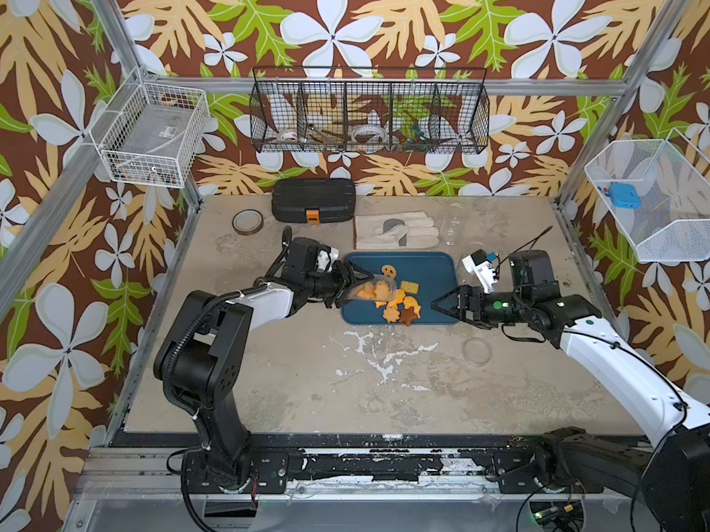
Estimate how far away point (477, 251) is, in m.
0.776
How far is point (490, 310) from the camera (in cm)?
70.5
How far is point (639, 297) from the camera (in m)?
0.937
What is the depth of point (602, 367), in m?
0.517
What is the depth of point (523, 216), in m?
1.227
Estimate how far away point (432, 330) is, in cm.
95.4
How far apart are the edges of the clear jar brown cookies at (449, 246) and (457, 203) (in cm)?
14.1
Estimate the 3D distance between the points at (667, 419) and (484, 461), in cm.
43.5
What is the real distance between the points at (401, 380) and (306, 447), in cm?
24.6
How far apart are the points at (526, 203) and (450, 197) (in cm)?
24.5
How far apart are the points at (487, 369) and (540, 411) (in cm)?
13.3
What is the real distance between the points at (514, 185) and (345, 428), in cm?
88.7
